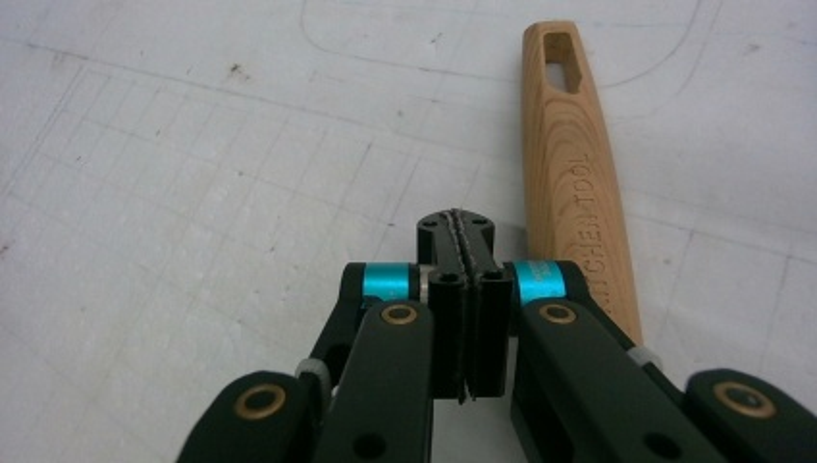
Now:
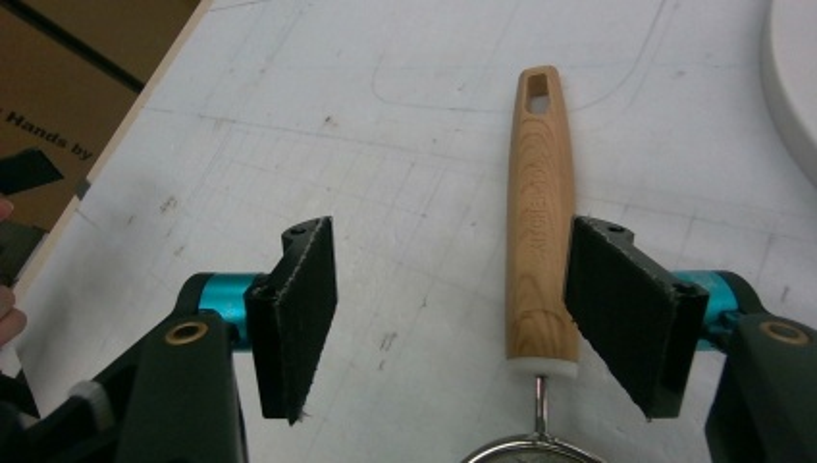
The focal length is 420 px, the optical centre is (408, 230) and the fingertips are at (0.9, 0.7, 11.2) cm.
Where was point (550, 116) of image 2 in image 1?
[585, 97]
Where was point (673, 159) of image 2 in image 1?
[753, 169]
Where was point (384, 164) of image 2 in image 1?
[325, 143]
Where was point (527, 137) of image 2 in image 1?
[557, 127]
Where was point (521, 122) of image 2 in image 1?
[543, 102]
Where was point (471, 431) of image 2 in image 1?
out of view
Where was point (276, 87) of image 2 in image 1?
[152, 14]
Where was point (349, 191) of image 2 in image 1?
[273, 179]
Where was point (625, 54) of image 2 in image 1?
[673, 13]
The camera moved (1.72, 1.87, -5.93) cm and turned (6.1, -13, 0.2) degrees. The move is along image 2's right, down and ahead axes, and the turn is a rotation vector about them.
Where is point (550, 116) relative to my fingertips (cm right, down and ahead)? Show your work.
In image 1: (585, 97)
Lens distortion: small
With the camera's turn undone = (585, 97) rotated by (-6.1, 13, -0.2) degrees = (703, 130)
Parallax in x = 703 - 550 = 153 px
Pixels from centre = 703 - 408 = 295 px
Depth = (focal length * move right - pixels from centre * move ahead) / parallax = (420 * 1.72 - 295 * (-5.93)) / 153 = (722.4 - (-1749.35)) / 153 = 2471.75 / 153 = 16.2 cm
Right of the camera = (x - centre x) * depth / focal length = (550 - 408) * 16.2 / 420 = 5.5 cm
Down from the camera = (y - centre y) * depth / focal length = (116 - 230) * 16.2 / 420 = -4.4 cm
Offset = (right, down, depth) - fingertips = (5.5, -4.4, 16.2) - (0.9, 0.7, 11.2) = (4.6, -5.1, 5.0) cm
Would closing now pinch that exact spot? no
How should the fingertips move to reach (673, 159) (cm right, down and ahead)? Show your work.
In image 1: (753, 169)
Lens distortion: small
With the camera's turn undone = (753, 169) rotated by (-6.1, 13, -0.2) degrees = (947, 203)
Parallax in x = 947 - 673 = 274 px
Pixels from centre = 947 - 408 = 539 px
Depth = (focal length * move right - pixels from centre * move ahead) / parallax = (420 * 1.72 - 539 * (-5.93)) / 274 = (722.4 - (-3196.27)) / 274 = 3918.67 / 274 = 14.3 cm
Right of the camera = (x - centre x) * depth / focal length = (673 - 408) * 14.3 / 420 = 9.0 cm
Down from the camera = (y - centre y) * depth / focal length = (159 - 230) * 14.3 / 420 = -2.4 cm
Offset = (right, down, depth) - fingertips = (9.0, -2.4, 14.3) - (0.9, 0.7, 11.2) = (8.1, -3.1, 3.1) cm
Would closing now pinch that exact spot? no
